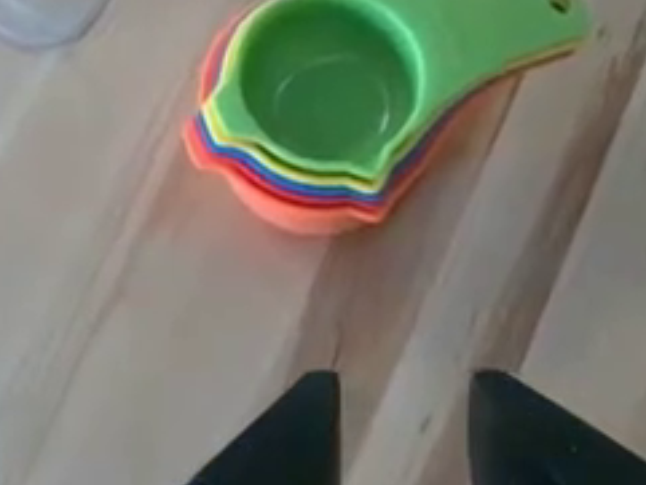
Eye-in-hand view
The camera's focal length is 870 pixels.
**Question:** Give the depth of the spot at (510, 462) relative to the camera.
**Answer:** 9.0 cm

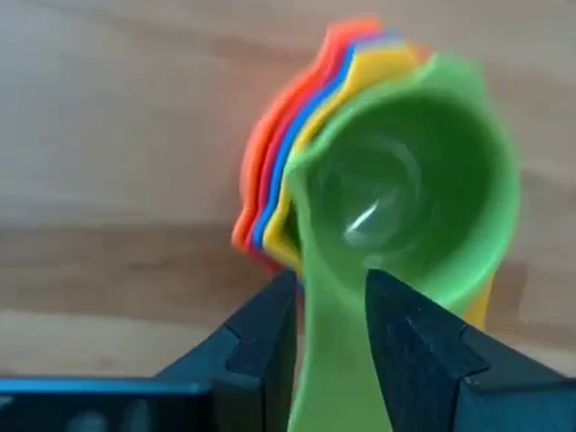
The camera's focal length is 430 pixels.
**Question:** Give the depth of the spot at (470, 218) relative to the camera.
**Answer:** 13.8 cm

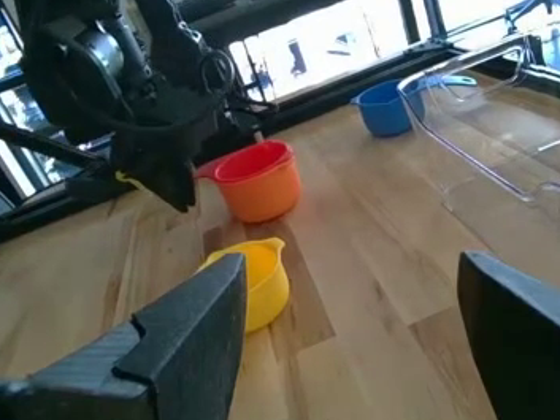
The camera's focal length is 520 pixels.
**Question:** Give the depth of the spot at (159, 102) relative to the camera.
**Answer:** 46.9 cm

